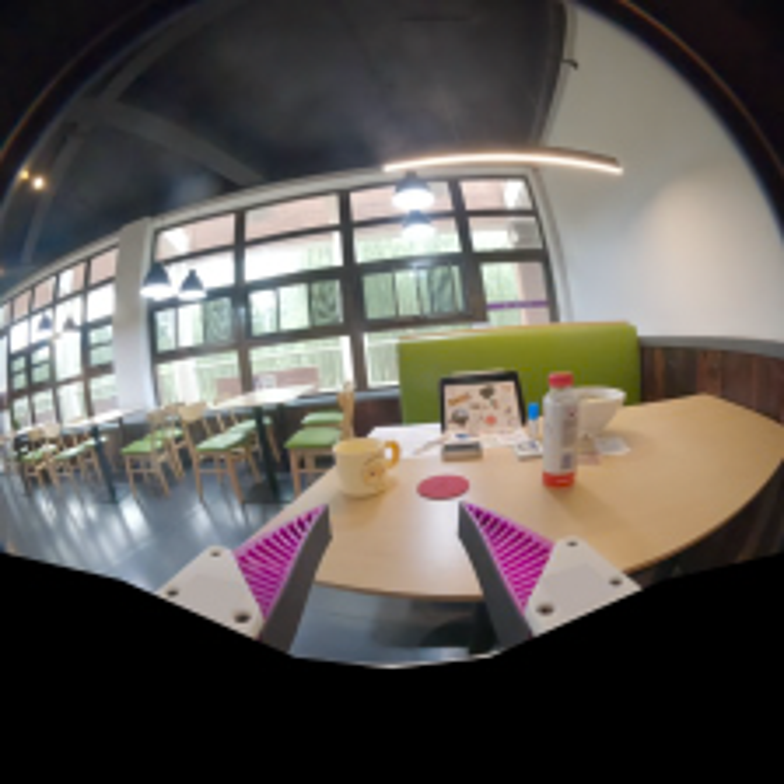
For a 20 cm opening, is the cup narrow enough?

yes

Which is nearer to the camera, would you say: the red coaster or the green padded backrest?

the red coaster

